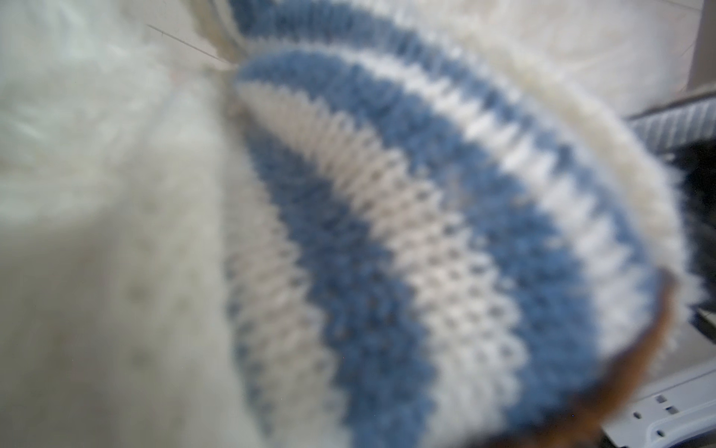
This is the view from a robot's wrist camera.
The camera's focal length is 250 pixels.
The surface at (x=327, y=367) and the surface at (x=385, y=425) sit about 0.5 in from each other.
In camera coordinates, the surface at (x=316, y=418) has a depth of 1.7 in.
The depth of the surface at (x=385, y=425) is 1.7 in.
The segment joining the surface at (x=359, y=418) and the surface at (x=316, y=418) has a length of 0.3 in.
